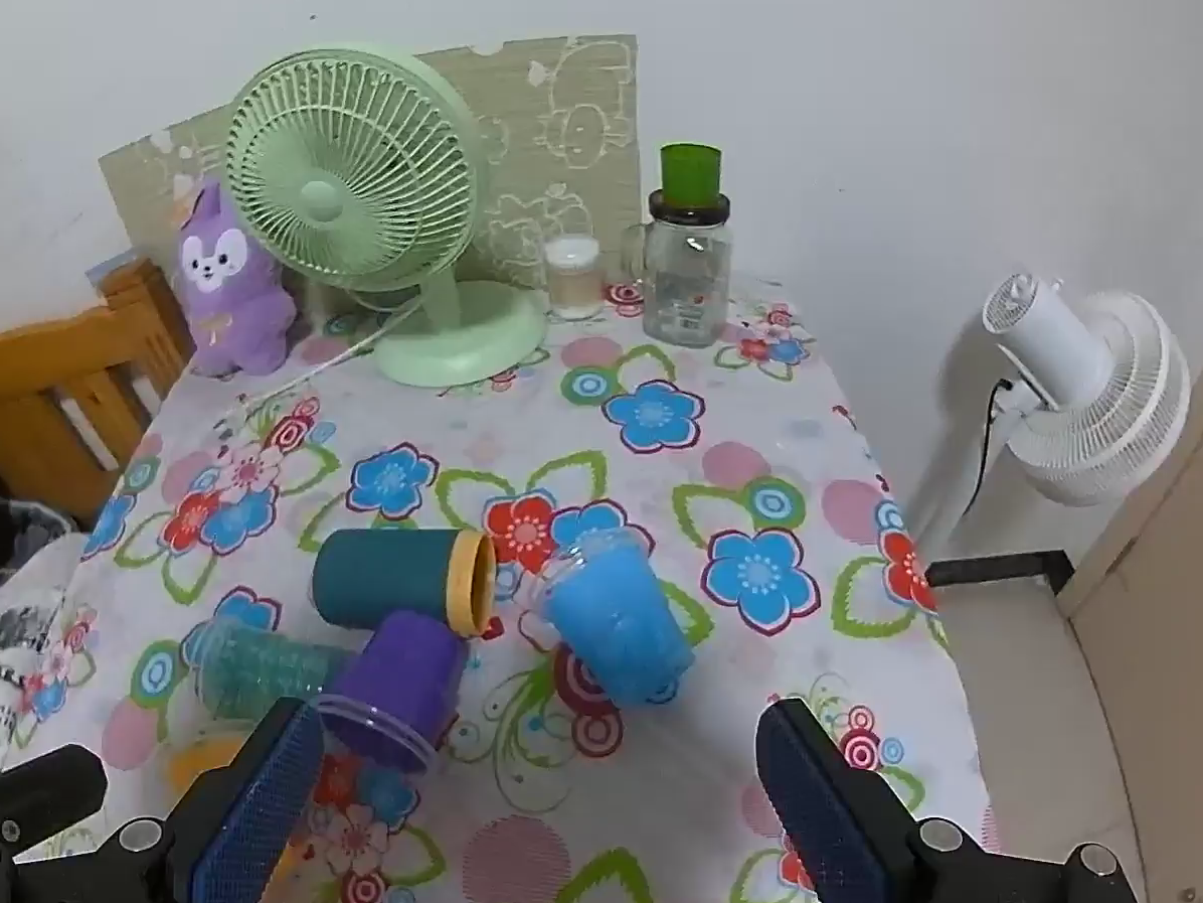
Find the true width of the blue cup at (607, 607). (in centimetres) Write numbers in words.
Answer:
Six centimetres.
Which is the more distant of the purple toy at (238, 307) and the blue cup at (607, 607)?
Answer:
The purple toy.
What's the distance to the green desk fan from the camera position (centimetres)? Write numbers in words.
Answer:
Thirty-five centimetres.
